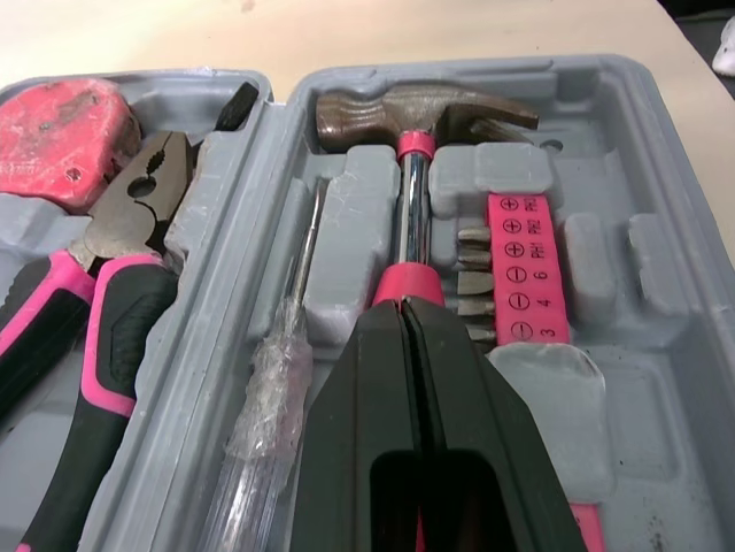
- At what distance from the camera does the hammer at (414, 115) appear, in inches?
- about 5.9 in
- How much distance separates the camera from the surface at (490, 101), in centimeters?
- about 14.9 cm
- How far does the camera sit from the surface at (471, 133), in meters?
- about 0.153 m
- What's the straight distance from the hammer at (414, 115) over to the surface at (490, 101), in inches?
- about 1.0 in
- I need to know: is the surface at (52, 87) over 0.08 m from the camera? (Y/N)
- Y
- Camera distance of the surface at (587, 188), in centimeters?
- about 13.3 cm
